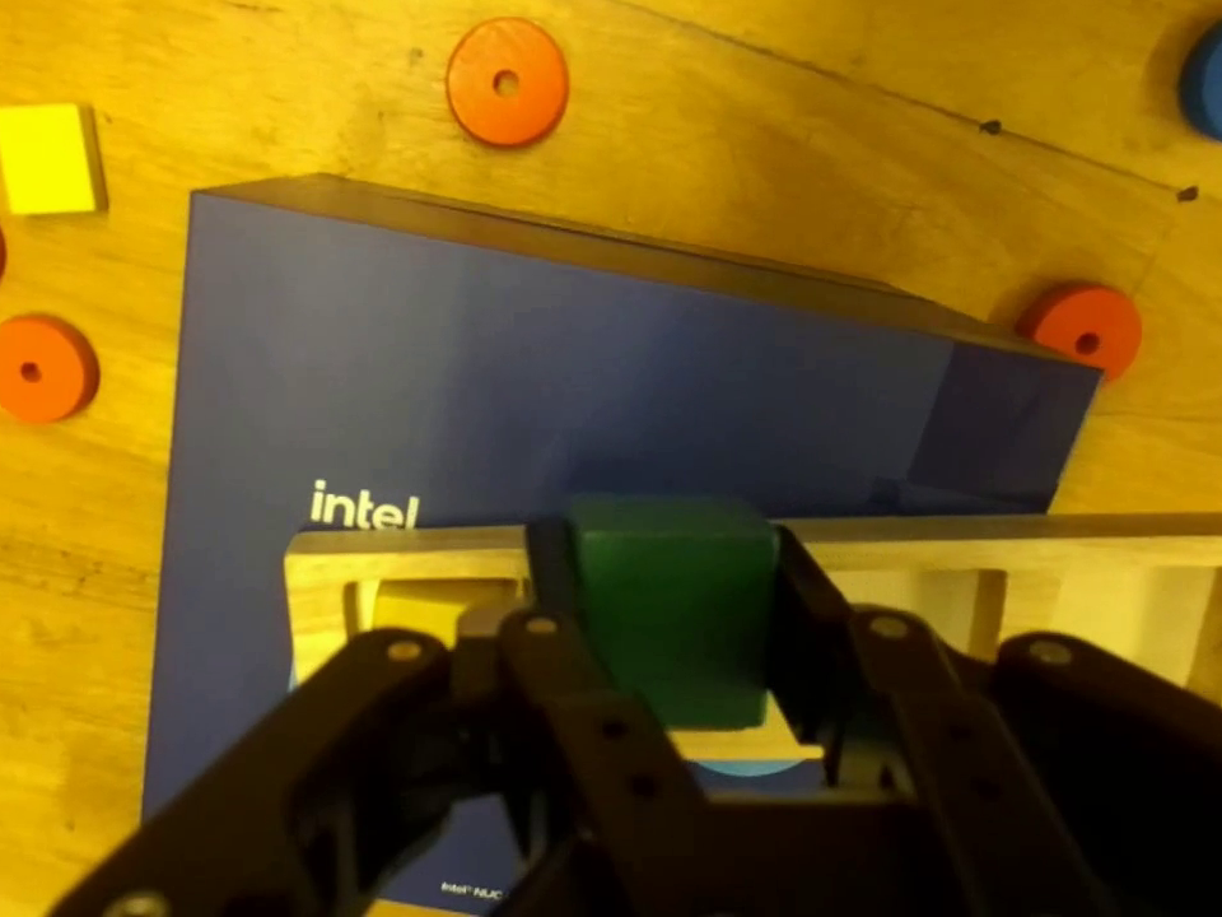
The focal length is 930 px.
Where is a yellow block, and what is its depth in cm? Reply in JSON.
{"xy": [46, 131], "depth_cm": 29.1}
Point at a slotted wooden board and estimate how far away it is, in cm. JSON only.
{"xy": [1178, 587], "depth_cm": 20.4}
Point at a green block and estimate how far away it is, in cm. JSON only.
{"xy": [674, 555], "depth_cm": 14.9}
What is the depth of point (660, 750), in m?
0.094
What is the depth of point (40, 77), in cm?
29.5
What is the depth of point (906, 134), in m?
0.293
